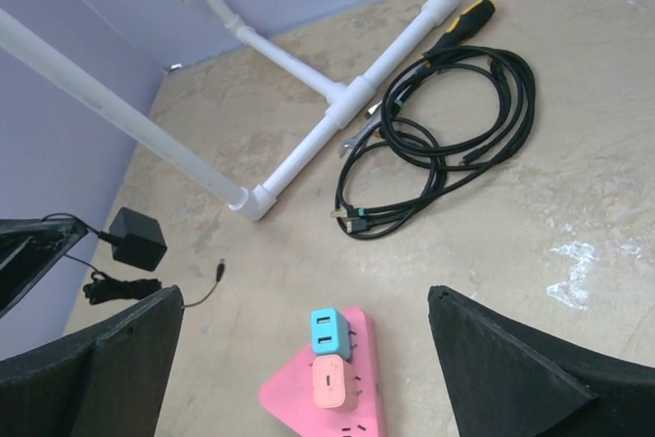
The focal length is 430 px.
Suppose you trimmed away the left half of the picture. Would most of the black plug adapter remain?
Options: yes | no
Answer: no
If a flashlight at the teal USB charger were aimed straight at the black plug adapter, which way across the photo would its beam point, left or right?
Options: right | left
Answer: left
